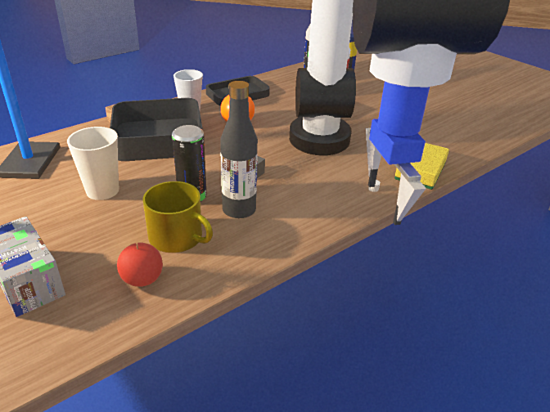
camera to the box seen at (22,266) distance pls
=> 654 millimetres.
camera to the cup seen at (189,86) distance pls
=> 1126 millimetres.
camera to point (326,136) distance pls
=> 1041 millimetres.
